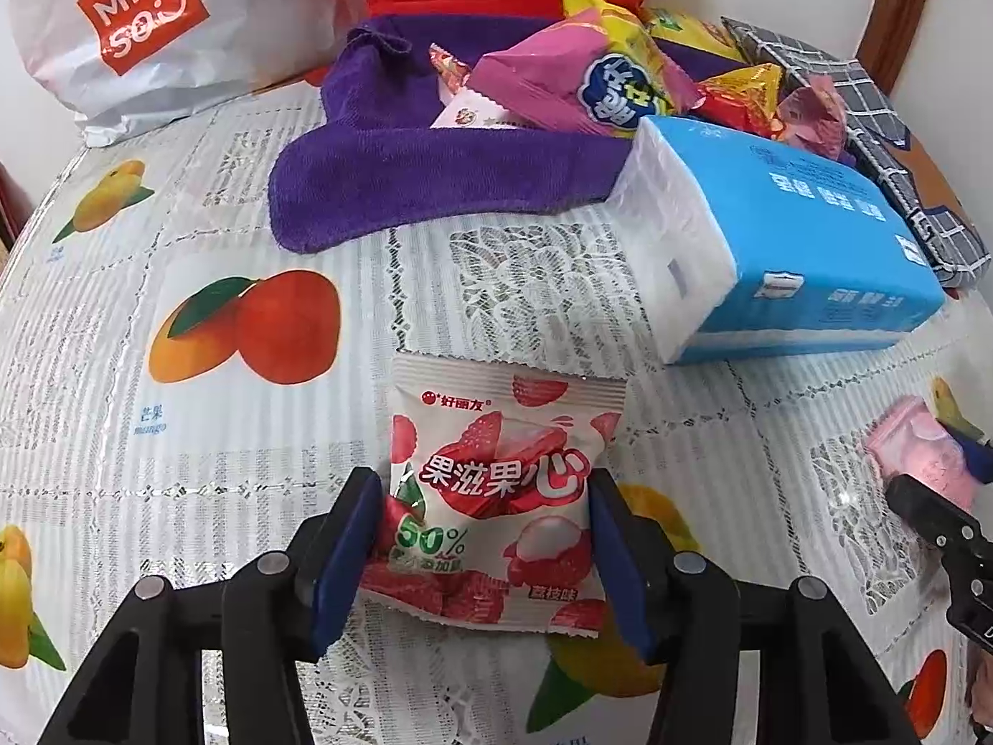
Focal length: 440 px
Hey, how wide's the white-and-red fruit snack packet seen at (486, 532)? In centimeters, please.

Approximately 4.9cm.

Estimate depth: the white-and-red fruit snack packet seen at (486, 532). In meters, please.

Approximately 0.100m.

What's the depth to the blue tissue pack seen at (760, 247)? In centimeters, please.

Approximately 10.8cm.

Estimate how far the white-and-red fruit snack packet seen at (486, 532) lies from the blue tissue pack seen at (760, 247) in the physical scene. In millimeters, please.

Approximately 111mm.

